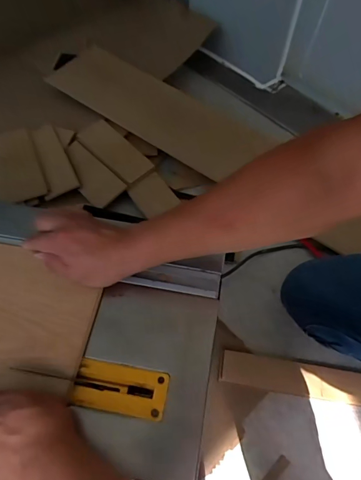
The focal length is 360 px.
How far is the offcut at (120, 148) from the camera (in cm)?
91.2
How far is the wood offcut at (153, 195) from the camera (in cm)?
86.2
